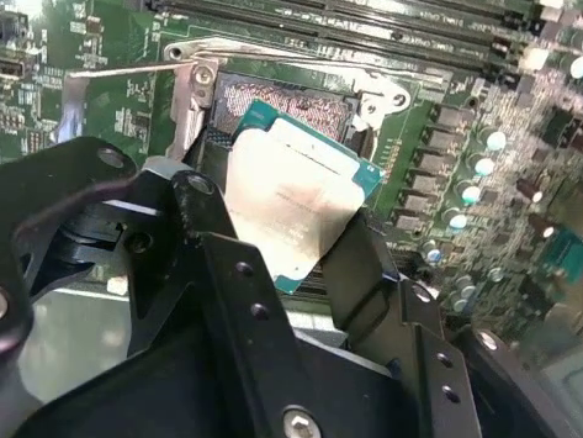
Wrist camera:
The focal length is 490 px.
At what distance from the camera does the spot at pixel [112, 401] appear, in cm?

The camera is 6.3 centimetres from the spot at pixel [112, 401].

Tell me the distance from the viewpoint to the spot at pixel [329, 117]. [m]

I'd estimate 0.208 metres.

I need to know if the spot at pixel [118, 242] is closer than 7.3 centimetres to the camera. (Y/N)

N.

